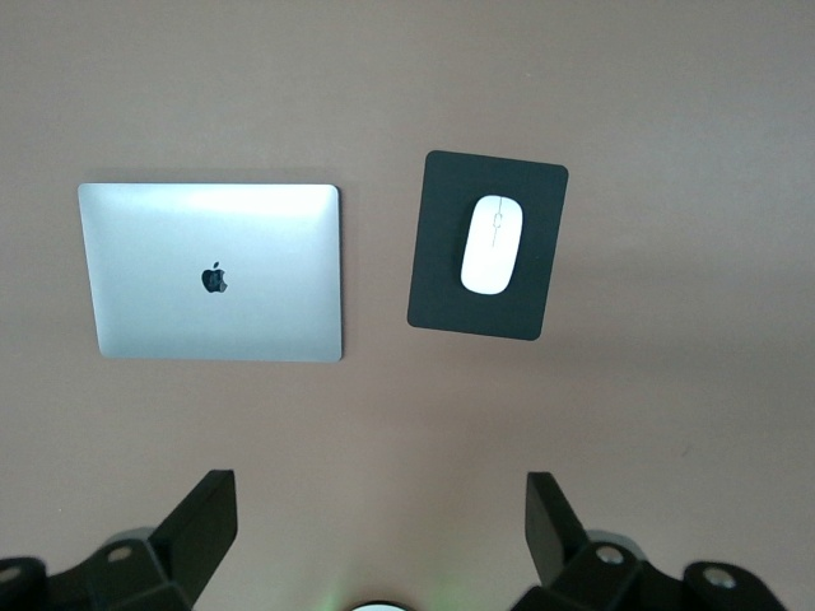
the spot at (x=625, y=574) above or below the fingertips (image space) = Below.
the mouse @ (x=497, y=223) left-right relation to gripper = Right.
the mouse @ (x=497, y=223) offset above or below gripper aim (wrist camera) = Up 12.6 cm.
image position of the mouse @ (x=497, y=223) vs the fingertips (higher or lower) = Higher.
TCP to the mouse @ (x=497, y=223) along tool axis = 40.3 cm.
